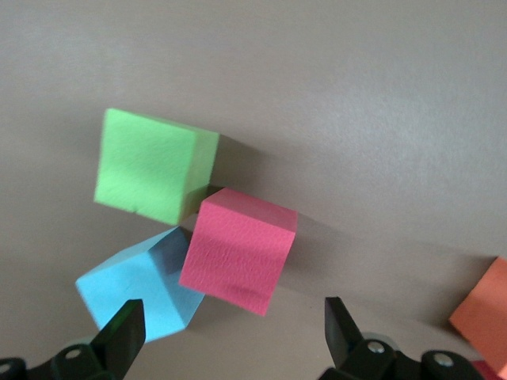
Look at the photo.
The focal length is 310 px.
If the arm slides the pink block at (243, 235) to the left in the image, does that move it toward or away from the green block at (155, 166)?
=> toward
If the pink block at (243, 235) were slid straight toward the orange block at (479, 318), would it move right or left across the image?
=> right
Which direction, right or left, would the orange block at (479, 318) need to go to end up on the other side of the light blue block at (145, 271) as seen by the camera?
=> left
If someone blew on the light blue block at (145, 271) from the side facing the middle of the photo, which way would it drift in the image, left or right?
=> left
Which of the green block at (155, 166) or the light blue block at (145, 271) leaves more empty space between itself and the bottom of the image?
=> the green block
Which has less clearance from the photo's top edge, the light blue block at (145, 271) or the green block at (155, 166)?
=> the green block
